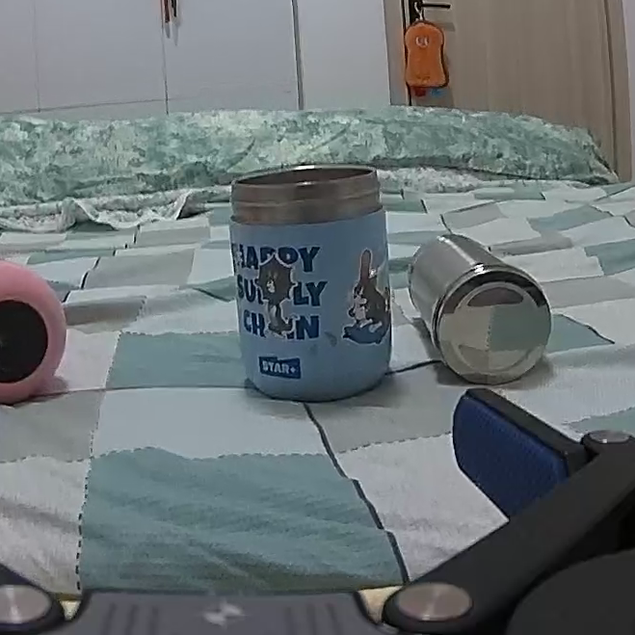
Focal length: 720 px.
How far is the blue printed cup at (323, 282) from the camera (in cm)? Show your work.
Actual span ≈ 7.9 cm
Opposite edges: (235, 287), (388, 279)
Span in the image = √((388 - 235)² + (287 - 279)²) = 153 px
Distance = focal length × actual span / span in the image = 720 × 7.9 / 153 = 37.2 cm
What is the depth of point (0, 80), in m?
2.362
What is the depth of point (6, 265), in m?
0.393
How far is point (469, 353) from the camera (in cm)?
35.8
